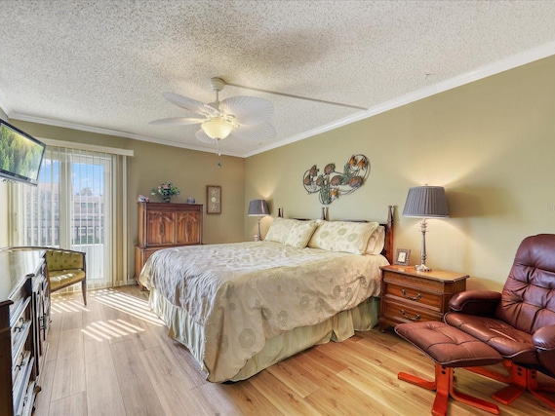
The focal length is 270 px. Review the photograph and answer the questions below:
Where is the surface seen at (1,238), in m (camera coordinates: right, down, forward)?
(-3.29, 0.36, 3.13)

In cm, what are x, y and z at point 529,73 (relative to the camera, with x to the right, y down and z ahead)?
(208, -111, 225)

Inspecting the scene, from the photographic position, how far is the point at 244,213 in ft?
19.2

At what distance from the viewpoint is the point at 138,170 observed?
454cm

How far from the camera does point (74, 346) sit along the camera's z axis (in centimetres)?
244

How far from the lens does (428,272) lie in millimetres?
2569

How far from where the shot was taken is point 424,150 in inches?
115

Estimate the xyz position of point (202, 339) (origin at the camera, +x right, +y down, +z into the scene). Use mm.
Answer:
(-571, 998, 2016)

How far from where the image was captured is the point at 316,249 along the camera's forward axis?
342 cm

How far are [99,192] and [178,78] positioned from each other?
2.67 m

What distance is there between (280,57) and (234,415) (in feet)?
8.60

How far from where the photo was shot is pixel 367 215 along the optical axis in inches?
137

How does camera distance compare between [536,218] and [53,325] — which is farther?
[53,325]

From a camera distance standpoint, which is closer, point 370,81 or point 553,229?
point 553,229

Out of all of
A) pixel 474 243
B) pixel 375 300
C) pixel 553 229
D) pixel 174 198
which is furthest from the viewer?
pixel 174 198

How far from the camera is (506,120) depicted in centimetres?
237

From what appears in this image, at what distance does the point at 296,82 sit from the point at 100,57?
172 centimetres

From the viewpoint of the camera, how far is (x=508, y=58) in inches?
89.9

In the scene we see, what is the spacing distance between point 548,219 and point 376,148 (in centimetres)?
174

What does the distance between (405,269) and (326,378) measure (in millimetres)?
1308

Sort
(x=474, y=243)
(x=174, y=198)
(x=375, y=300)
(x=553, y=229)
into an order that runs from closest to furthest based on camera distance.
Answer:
1. (x=553, y=229)
2. (x=474, y=243)
3. (x=375, y=300)
4. (x=174, y=198)

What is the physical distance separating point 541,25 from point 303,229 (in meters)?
2.84

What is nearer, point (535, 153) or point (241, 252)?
point (535, 153)
